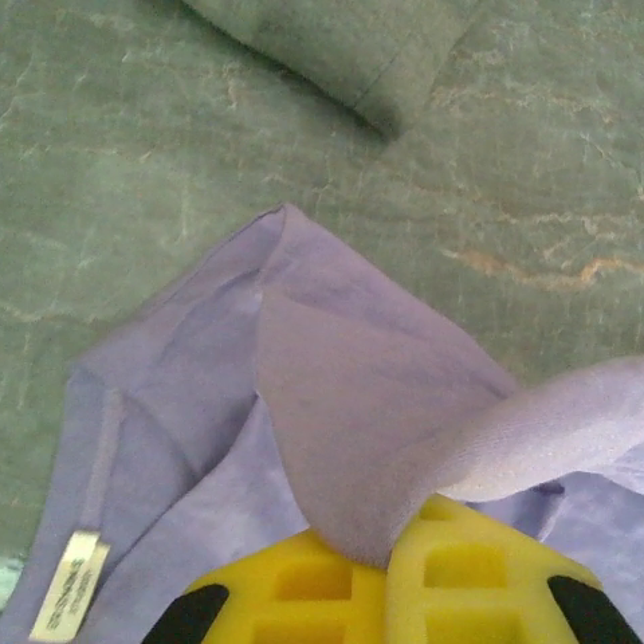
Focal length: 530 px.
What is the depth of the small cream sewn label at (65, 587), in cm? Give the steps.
Physical span ≈ 1.6 cm
Endpoints: (52, 582), (91, 597)
Span in pixels = √((91 − 52)² + (597 − 582)²) = 42 px
Depth = focal length × physical span / span in pixels = 530 × 1.6 / 42 = 20.2 cm
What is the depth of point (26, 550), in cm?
21.7
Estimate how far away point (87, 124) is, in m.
0.227
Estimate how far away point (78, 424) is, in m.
0.223
